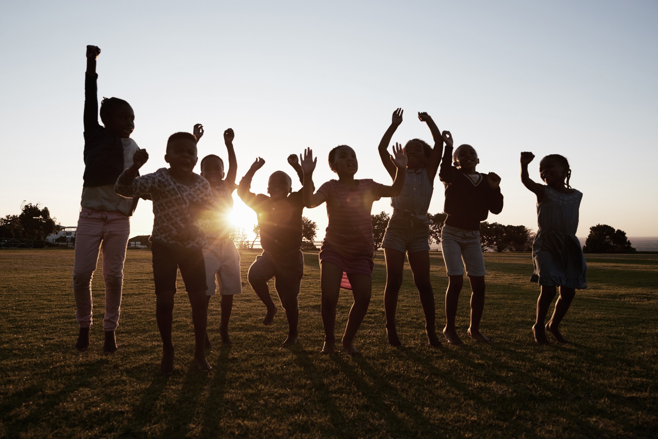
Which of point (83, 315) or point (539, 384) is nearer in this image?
point (539, 384)

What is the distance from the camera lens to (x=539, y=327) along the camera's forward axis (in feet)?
15.8

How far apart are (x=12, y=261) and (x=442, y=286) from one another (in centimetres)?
2125

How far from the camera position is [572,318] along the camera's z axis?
6.62m

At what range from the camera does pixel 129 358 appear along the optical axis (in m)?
3.96

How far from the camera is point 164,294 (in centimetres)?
357

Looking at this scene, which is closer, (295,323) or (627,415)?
(627,415)

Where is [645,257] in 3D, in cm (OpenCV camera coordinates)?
(2950, 350, 4072)

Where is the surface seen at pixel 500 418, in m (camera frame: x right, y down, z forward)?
(1.04, 1.21, 2.65)

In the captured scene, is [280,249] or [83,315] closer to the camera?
[83,315]

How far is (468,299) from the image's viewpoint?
9.05m

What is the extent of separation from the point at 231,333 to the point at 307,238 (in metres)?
67.7

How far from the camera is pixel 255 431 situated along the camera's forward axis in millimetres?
2426

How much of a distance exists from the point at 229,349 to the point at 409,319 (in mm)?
2951

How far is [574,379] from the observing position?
3436 mm

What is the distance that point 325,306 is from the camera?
4.34 metres

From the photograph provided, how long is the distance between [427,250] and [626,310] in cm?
509

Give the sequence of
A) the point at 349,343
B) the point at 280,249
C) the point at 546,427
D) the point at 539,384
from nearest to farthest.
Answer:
1. the point at 546,427
2. the point at 539,384
3. the point at 349,343
4. the point at 280,249

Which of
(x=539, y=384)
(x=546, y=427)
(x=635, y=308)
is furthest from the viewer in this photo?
(x=635, y=308)

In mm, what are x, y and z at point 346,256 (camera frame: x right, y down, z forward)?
(182, 377, 4426)

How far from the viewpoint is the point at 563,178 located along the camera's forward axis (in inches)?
204

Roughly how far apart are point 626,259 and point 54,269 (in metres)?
39.5

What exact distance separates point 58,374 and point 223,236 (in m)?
1.98
